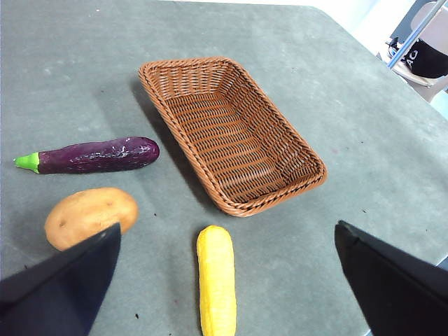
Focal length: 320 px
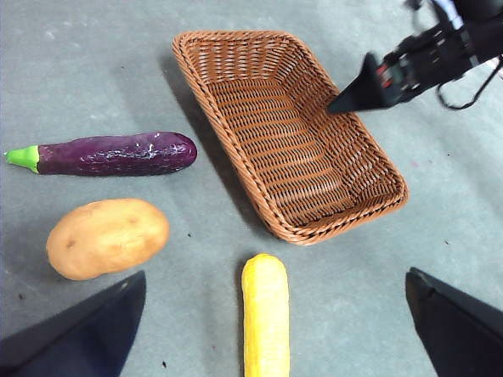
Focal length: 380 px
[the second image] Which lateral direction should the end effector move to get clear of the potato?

right

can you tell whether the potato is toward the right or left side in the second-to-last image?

left

